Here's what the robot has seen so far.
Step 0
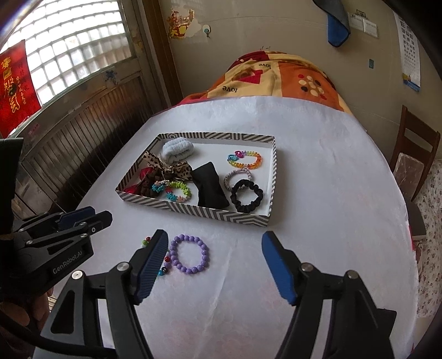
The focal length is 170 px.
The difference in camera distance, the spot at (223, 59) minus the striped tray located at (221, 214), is 38.0 cm.
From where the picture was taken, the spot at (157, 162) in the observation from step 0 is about 38.8 cm away.
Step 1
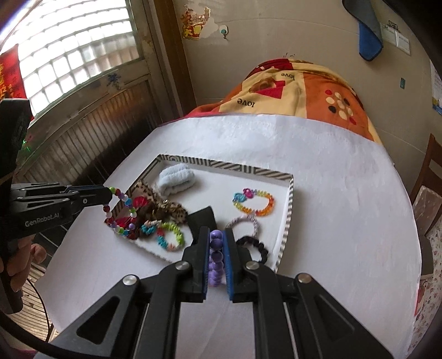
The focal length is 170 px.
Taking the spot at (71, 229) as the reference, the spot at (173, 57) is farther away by 26.1 cm.
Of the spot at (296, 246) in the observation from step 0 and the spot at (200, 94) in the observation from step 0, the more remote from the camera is the spot at (200, 94) in the observation from step 0.
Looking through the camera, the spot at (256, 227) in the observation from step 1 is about 27.6 cm away.
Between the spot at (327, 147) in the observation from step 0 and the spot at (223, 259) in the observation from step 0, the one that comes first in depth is the spot at (223, 259) in the observation from step 0.
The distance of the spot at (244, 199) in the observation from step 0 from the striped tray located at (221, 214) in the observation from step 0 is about 6.6 cm.
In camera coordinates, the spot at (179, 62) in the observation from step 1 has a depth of 63.7 cm.
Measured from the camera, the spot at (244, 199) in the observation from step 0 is 31.8 cm away.
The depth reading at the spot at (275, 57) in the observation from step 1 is 49.6 cm.
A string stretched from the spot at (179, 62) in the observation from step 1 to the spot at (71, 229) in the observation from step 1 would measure 81.1 cm.
